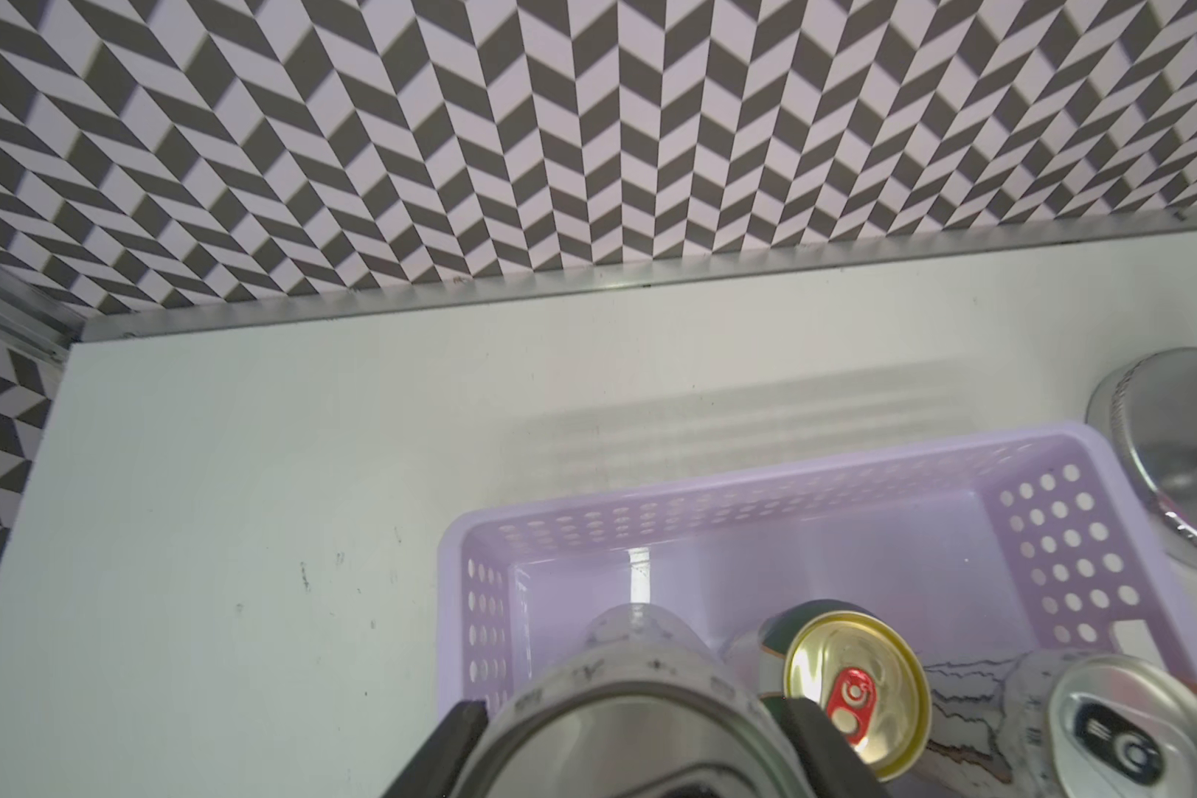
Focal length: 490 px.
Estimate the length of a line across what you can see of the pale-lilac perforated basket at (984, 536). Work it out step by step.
Actual span: about 33.9 cm
Edge pixels: (439, 577), (1165, 556)
Apparent span = sqrt((1165 - 439)^2 + (577 - 556)^2) = 726 px
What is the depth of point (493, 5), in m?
0.241
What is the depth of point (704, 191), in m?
0.353
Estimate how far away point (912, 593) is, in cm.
30.0
